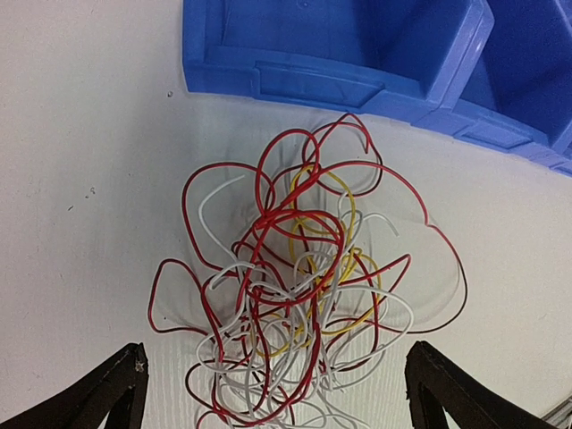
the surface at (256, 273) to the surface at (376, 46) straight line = 203 millimetres.
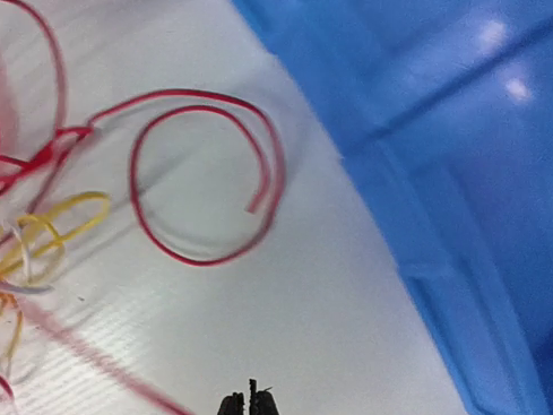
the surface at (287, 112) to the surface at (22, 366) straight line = 145 millimetres.
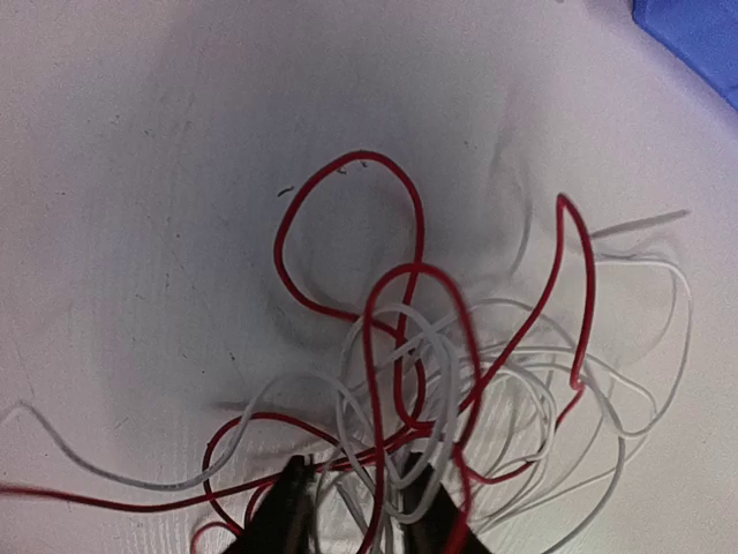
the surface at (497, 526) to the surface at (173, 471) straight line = 118 millimetres.
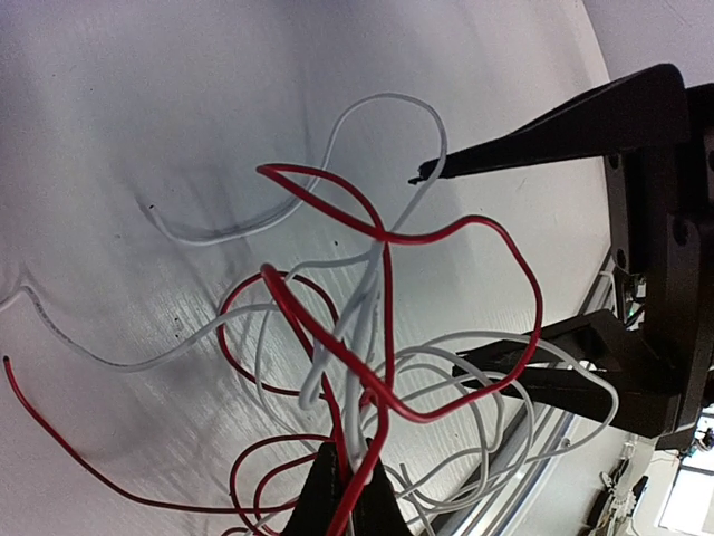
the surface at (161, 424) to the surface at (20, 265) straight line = 69 millimetres.
